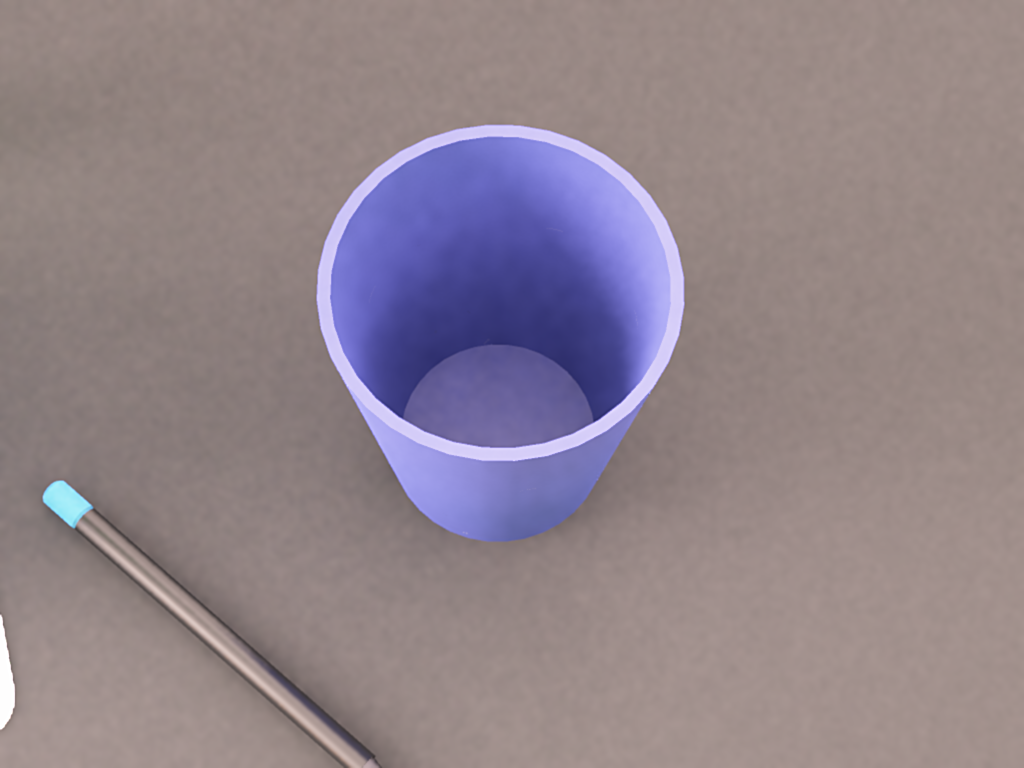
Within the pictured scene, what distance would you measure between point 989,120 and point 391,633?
23.2 centimetres

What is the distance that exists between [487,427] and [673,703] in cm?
9.0

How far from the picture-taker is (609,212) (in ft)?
1.65

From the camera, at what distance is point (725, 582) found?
56.2 cm

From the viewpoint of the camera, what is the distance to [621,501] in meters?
0.57

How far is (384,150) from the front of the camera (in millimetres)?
609

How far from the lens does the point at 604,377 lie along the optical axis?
55.6 cm

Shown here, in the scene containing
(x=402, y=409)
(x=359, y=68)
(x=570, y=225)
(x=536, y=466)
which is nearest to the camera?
(x=536, y=466)

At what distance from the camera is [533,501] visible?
0.52 metres

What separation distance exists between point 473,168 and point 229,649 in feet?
0.47

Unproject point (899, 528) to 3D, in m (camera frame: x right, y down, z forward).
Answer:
(0.105, 0.039, 0.569)

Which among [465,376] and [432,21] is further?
[432,21]

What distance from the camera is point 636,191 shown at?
49.0cm

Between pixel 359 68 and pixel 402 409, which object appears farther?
pixel 359 68

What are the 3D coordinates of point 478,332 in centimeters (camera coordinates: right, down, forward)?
(-0.9, -1.4, 57.5)

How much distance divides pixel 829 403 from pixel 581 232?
0.10m

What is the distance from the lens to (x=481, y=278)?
551 millimetres
